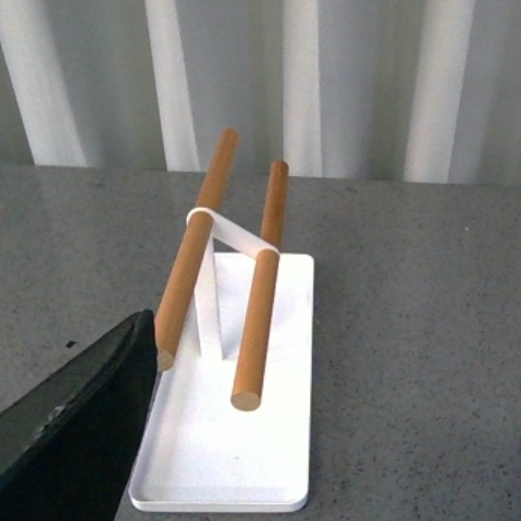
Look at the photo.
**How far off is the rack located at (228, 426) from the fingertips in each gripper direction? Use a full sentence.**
Reaching the rack located at (228, 426) means the fingers travel 8.4 centimetres left, 25.5 centimetres down and 19.7 centimetres forward.

